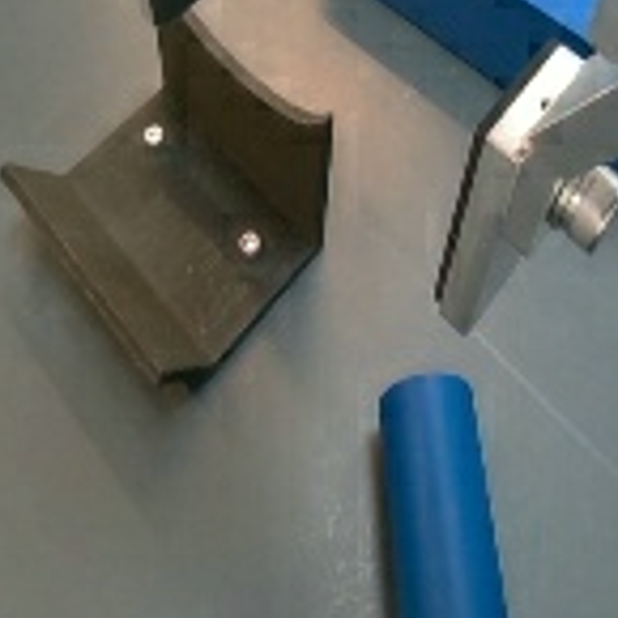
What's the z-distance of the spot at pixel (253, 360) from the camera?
0.317 m
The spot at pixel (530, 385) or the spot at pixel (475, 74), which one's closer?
the spot at pixel (530, 385)
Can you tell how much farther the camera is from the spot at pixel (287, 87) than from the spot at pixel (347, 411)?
0.076 m
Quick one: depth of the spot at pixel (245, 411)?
0.307 m
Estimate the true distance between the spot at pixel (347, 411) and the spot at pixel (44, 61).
0.242 m
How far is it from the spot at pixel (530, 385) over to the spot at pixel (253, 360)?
0.130 m
